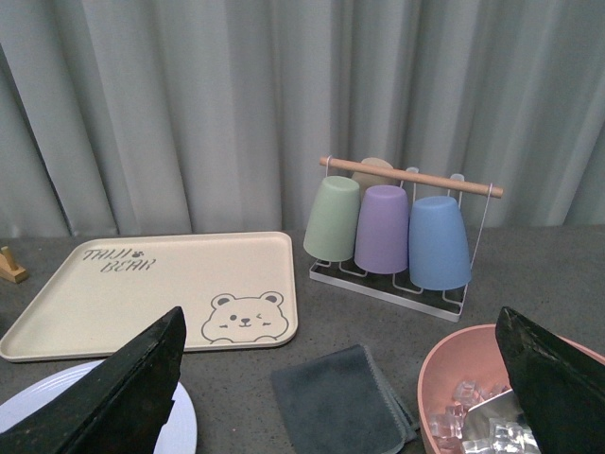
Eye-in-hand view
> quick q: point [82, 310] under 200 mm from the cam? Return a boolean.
false
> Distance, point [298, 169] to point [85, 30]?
389 mm
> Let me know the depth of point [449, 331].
491 mm
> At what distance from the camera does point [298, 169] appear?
689 mm
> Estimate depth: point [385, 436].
357 mm
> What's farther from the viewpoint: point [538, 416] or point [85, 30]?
point [85, 30]
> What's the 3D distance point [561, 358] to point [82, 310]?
600 mm
